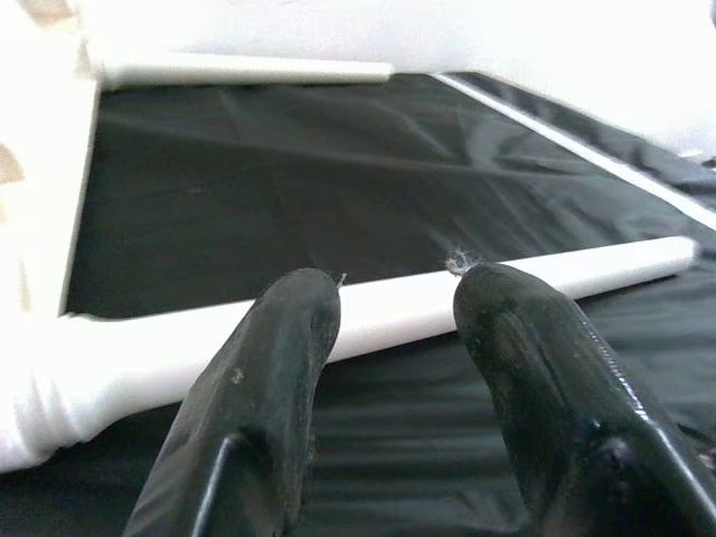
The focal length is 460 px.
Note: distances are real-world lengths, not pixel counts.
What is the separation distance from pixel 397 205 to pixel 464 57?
0.535 m

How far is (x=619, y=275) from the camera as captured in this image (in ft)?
0.973

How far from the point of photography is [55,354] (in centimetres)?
14.8

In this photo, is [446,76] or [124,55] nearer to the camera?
[124,55]

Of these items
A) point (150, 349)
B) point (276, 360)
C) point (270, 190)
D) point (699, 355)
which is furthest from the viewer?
point (270, 190)

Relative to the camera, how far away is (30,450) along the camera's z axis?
0.149 metres

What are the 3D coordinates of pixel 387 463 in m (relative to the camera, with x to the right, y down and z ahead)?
(0.011, 0.084, 0.194)

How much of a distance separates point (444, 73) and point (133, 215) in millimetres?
602

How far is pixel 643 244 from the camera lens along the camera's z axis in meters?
0.318

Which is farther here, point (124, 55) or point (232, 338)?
point (124, 55)

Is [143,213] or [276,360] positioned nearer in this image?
[276,360]

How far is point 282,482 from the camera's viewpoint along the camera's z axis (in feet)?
0.200

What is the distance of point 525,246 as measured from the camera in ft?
1.137

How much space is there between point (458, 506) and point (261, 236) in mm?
221

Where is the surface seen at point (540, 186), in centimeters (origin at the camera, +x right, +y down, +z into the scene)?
(17.0, -7.8, 43.4)

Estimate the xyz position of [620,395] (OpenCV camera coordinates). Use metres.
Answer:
(0.032, 0.016, 0.056)

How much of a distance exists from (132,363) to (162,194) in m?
0.230

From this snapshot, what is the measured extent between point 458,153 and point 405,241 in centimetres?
19.3

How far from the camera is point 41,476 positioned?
0.164m

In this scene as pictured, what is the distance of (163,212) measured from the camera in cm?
34.0

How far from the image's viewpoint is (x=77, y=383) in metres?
0.153

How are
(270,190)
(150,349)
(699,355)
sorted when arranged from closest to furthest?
(150,349), (699,355), (270,190)

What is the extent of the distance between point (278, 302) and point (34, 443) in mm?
131
